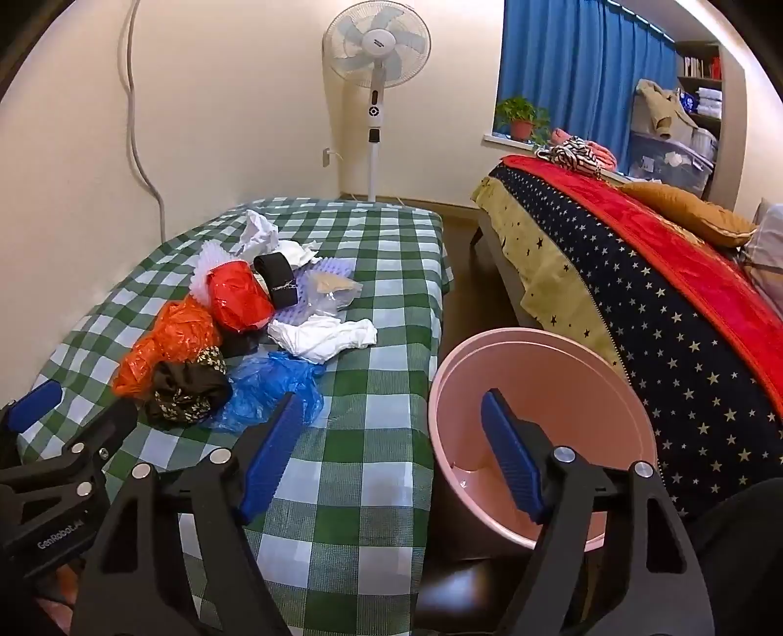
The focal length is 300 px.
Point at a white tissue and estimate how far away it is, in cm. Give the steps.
Pixel: (319, 338)
Opposite edges: (273, 339), (376, 339)
Apparent size = 376 − 273 = 103 px
Real size ≈ 9.3 cm
Depth = focal length × real size / apparent size = 300 × 9.3 / 103 = 27.1 cm
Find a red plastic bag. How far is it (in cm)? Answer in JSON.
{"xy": [240, 303], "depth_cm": 24.6}
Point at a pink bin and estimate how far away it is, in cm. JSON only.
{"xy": [550, 378], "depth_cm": 33.0}
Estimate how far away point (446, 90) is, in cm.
114.0
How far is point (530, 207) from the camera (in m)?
0.631
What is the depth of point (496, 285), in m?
1.093
